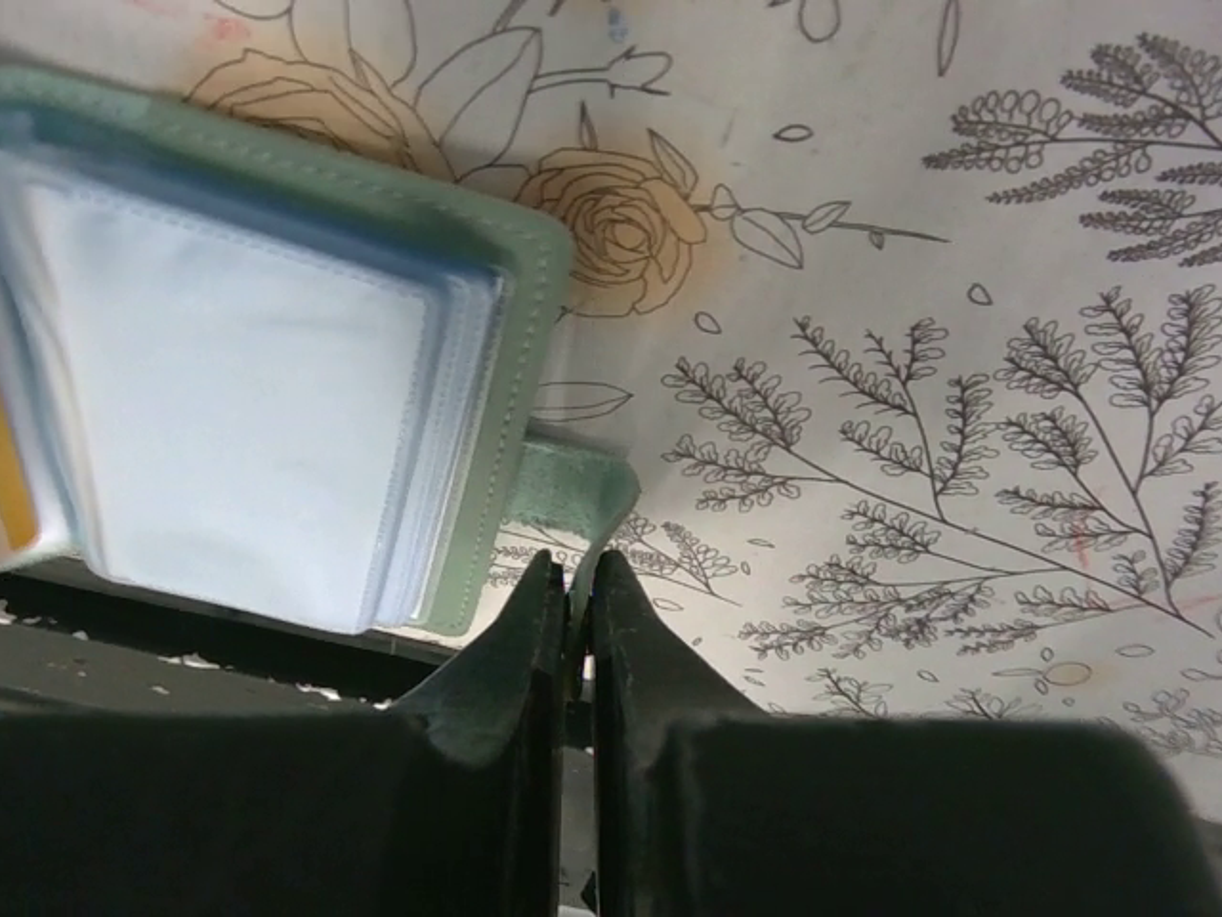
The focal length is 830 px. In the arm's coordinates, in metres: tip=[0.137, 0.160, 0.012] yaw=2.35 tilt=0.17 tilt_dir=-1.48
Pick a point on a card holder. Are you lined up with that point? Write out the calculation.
Card holder: at (241, 314)
Where the gripper would land: (587, 530)
Offset right in the picture: about -0.048 m
Offset up in the picture: about 0.051 m
Picture right, in the arm's axes = (cos(yaw), sin(yaw)) = (cos(2.35), sin(2.35)) = (-0.703, 0.711)
Picture up, in the arm's axes = (-sin(yaw), cos(yaw)) = (-0.711, -0.703)
Move = offset right * picture right + offset up * picture up = -0.048 * (-0.703, 0.711) + 0.051 * (-0.711, -0.703) = (-0.003, -0.070) m
New position = tip + move = (0.137, 0.160) + (-0.003, -0.070) = (0.134, 0.090) m
Length of the move = sqrt((-0.003)^2 + (-0.070)^2) = 0.070 m
Lined up (within 0.02 m)? 0.070 >= 0.02, so no
